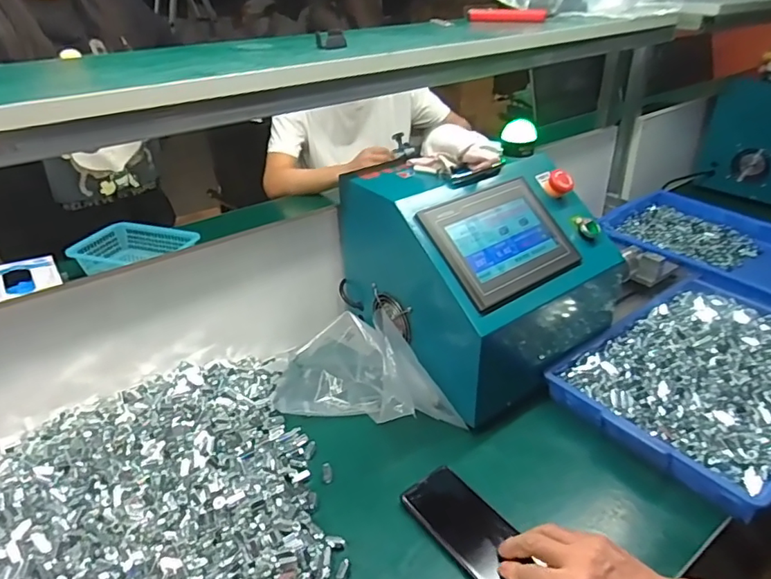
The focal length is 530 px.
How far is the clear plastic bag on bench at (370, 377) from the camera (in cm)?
73.4
